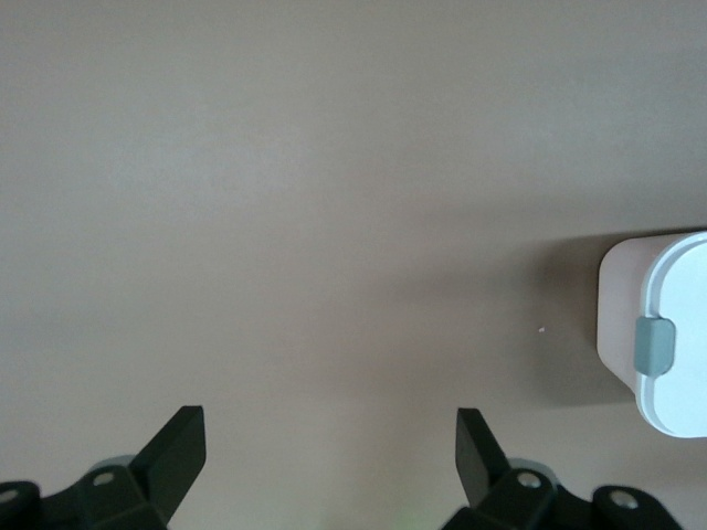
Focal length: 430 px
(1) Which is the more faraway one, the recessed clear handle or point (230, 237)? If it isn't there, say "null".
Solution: null
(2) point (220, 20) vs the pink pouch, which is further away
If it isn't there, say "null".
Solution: null
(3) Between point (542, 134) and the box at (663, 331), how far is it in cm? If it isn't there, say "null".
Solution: 27.8
